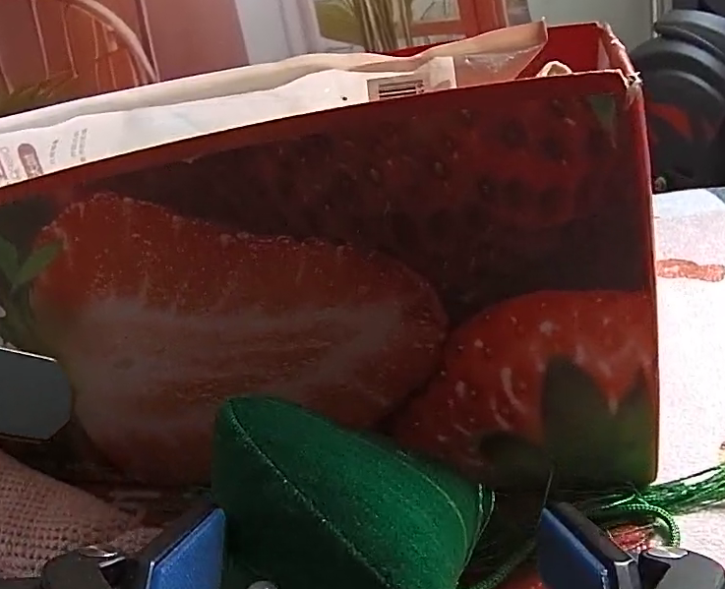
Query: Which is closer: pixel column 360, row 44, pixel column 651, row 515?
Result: pixel column 651, row 515
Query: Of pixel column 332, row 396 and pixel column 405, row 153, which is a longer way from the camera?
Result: pixel column 332, row 396
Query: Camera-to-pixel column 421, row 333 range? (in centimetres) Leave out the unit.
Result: 21.9
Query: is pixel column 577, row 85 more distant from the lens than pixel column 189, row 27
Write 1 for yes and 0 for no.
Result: 0
